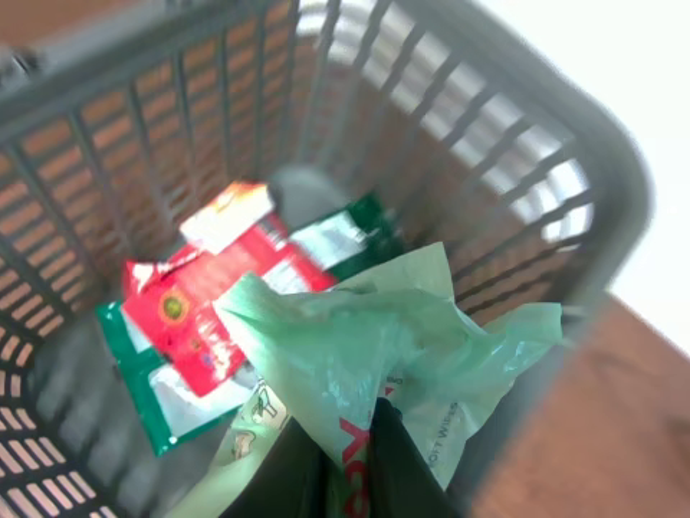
viewer distance to pixel (493, 46)	32.5 cm
range offset pixel (306, 241) behind pixel (124, 74)	22.0 cm
camera-to-pixel (650, 288) distance	55.9 cm
camera proximity pixel (272, 246) vs pixel (614, 255)	pixel (614, 255)
pixel (177, 363) z distance from camera	40.0 cm
